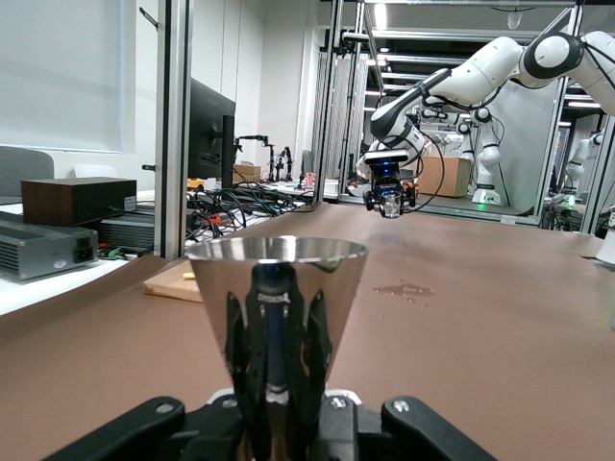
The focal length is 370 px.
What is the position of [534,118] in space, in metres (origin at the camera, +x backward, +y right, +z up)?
(-2.385, 1.447, 0.750)

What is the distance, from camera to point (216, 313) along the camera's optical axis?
0.09m

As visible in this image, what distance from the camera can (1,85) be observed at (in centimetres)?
207.4

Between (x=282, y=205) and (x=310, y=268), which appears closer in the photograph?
(x=310, y=268)

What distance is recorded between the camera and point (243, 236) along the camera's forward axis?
91.4 centimetres

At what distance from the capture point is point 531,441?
0.29 metres

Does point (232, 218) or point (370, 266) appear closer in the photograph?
point (370, 266)

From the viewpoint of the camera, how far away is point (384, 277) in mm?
678

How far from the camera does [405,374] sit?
0.36m

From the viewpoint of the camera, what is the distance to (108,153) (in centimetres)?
275.6

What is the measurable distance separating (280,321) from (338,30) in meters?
1.84

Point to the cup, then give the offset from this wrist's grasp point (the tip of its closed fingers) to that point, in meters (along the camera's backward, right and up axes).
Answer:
(277, 317), offset (0.081, 0.003, 0.044)

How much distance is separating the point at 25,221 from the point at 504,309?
775 mm

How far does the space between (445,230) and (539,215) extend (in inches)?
45.54

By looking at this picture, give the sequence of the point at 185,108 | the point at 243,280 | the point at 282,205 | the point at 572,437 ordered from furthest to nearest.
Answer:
the point at 282,205 → the point at 185,108 → the point at 572,437 → the point at 243,280

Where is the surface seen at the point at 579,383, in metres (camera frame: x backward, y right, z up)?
(-0.376, 0.274, -0.152)

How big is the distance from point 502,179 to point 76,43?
319.7 cm

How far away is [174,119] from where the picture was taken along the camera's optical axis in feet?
1.93
